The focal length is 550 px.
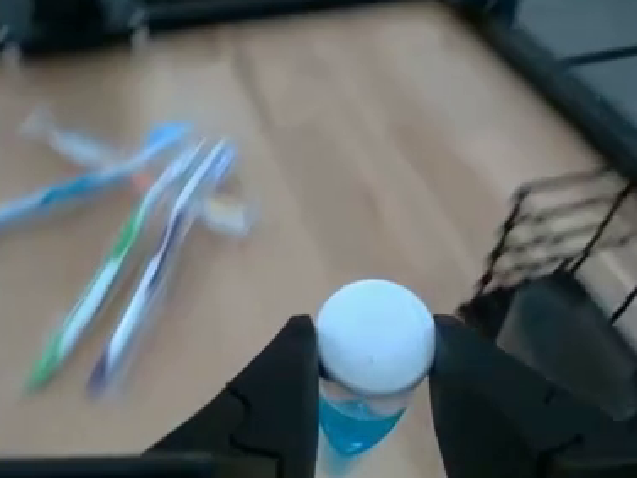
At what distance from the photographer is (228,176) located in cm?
39.1

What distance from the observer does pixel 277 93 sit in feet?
1.507

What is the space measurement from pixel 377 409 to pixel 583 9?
2810 mm

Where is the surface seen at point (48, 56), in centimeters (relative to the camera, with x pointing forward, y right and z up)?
(48.0, -23.5, 15.9)

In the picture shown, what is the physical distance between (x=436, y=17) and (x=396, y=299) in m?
0.523

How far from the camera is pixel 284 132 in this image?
42.6cm

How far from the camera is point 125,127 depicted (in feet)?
1.383

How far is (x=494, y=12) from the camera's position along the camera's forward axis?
550 mm

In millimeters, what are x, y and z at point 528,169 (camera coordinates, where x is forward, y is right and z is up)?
(408, 157, 52)

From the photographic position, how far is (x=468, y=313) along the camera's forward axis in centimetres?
30.8

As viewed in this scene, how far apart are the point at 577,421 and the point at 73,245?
13.09 inches

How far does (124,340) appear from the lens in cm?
29.1

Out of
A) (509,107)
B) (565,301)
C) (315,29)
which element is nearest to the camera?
(565,301)

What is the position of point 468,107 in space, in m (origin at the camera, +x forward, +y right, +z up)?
(0.458, 0.126, 0.110)

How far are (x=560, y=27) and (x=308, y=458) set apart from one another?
2.613 m

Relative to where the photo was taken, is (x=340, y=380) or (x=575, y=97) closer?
(x=340, y=380)

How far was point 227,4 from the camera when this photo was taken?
1.714 ft

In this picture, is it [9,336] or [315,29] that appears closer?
[9,336]

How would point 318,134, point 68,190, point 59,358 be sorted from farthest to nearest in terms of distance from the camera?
point 318,134, point 68,190, point 59,358

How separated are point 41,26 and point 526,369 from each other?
0.513 meters

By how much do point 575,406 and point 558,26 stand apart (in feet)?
8.584

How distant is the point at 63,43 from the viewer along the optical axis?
0.477m

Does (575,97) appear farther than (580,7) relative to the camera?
No
